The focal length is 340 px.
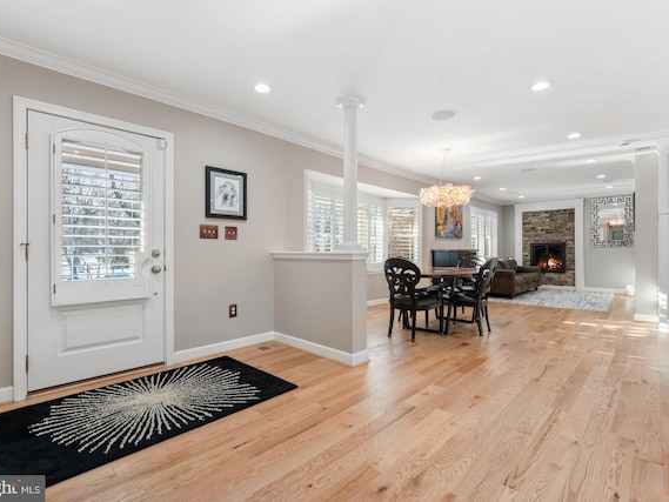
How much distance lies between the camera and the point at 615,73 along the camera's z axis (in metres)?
2.64

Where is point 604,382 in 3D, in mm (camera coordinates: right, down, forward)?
(2114, 1029, 2588)

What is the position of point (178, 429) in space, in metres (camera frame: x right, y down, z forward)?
(-0.91, 1.04, 1.96)

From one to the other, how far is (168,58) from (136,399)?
2484mm

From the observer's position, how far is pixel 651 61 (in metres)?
2.46

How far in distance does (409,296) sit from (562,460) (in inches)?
88.7

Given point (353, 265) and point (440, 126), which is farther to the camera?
point (440, 126)

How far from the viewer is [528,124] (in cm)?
377

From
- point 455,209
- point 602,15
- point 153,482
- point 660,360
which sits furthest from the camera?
point 455,209

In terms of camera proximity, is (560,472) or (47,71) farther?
(47,71)

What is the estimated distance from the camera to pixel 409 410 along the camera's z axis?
2.16 meters

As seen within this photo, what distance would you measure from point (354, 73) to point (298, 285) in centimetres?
206

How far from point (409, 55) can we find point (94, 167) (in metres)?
2.57

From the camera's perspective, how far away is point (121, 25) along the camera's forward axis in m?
2.16

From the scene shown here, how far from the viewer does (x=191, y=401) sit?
91.6 inches

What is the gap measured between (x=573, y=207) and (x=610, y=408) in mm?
7944

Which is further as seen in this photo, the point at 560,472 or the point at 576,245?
the point at 576,245

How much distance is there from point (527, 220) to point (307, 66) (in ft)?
28.9

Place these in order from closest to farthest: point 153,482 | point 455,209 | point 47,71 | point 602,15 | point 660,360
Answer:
point 153,482 → point 602,15 → point 47,71 → point 660,360 → point 455,209

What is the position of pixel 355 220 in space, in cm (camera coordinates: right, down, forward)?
(21, -30, 326)

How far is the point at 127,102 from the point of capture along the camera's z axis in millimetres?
2869

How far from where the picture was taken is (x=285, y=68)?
267 cm

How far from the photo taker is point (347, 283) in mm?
3039
